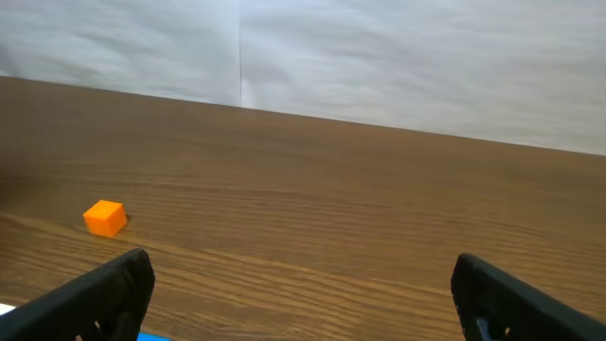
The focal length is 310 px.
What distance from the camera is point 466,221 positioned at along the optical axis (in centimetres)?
39.5

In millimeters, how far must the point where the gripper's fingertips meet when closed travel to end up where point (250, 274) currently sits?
218

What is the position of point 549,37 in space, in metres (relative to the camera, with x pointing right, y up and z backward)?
(0.403, 0.221, -0.499)

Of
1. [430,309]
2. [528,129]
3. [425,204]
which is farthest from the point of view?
[528,129]

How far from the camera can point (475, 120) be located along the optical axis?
590 mm

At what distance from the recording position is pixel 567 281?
0.323 meters

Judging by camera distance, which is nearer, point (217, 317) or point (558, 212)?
point (217, 317)

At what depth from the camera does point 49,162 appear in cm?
43.6

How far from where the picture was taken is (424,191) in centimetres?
44.3

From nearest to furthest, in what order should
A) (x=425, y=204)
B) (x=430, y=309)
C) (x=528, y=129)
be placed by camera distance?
(x=430, y=309) → (x=425, y=204) → (x=528, y=129)

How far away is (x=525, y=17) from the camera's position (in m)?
0.490

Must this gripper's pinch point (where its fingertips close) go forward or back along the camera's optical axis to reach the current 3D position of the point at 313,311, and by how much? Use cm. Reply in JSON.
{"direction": "forward", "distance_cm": 17.3}

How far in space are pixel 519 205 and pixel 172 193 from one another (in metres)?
0.473

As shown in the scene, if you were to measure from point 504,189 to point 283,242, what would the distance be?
0.351 metres

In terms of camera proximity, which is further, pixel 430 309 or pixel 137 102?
pixel 137 102

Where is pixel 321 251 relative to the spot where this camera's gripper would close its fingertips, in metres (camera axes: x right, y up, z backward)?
(0.021, -0.053, -0.234)

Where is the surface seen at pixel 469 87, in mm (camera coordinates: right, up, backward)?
(304, 156, -560)

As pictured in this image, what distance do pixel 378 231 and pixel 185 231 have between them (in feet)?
0.726

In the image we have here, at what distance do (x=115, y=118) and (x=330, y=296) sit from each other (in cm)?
50.9

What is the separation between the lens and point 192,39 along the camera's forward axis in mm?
597

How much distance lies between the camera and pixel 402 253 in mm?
340

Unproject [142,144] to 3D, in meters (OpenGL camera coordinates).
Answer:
(-0.254, 0.047, -0.494)

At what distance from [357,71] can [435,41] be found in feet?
0.456

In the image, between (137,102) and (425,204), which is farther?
(137,102)

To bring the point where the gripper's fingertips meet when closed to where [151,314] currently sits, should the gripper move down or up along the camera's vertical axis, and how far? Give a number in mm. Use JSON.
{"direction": "down", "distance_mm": 87}

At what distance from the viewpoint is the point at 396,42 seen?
540 mm

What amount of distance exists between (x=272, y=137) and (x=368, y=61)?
22.6cm
